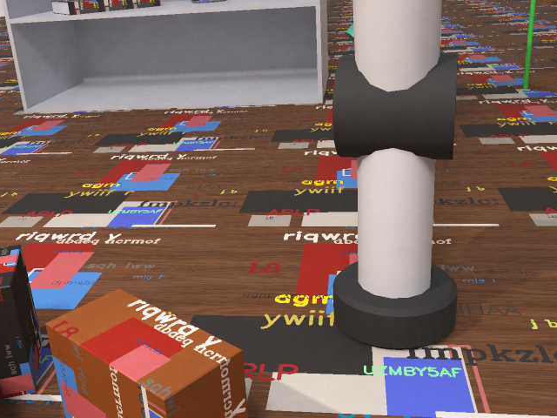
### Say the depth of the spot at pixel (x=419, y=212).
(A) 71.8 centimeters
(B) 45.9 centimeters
B

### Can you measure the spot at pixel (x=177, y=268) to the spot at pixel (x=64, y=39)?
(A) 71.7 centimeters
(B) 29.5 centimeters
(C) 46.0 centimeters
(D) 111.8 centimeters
D

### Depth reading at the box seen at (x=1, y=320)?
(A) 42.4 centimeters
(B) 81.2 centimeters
A

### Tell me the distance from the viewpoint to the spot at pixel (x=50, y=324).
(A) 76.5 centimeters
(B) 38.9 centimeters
B

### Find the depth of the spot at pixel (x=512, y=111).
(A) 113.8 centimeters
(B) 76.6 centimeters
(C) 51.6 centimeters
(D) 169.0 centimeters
A

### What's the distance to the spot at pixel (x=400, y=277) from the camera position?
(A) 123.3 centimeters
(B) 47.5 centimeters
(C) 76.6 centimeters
B

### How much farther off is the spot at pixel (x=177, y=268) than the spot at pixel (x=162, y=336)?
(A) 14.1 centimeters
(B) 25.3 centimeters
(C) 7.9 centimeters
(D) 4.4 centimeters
B

